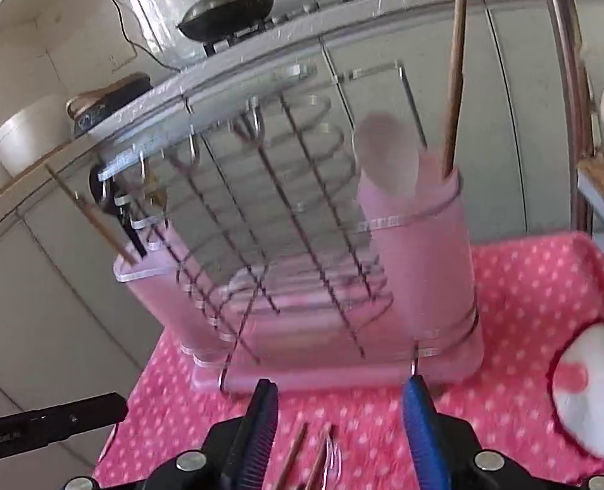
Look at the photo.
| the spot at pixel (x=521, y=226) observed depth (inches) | 39 |
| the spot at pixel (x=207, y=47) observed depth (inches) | 44 |
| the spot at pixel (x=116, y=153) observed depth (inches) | 44 |
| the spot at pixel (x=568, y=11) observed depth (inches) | 13 |
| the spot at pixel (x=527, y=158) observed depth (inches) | 35 |
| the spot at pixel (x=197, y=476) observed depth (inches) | 3 |
